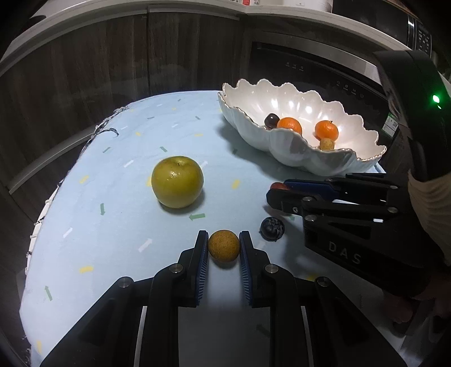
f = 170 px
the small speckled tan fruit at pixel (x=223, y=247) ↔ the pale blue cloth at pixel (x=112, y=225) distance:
4.3 inches
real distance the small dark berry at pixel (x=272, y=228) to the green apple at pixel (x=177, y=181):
3.4 inches
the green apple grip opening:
1.8 inches
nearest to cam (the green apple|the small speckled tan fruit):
the small speckled tan fruit
